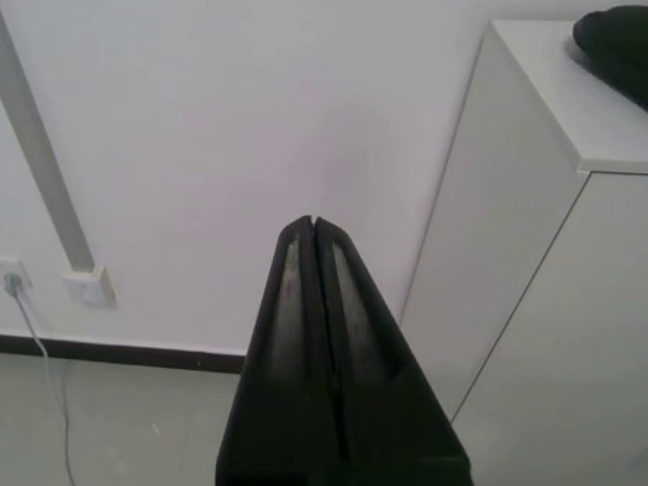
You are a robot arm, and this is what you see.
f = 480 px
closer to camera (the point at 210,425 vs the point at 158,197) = point at 158,197
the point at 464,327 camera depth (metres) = 0.50
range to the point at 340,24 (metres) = 0.49
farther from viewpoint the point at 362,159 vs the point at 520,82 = point at 362,159
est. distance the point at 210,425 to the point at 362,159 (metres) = 0.57
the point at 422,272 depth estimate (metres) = 0.68
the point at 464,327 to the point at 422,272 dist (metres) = 0.18
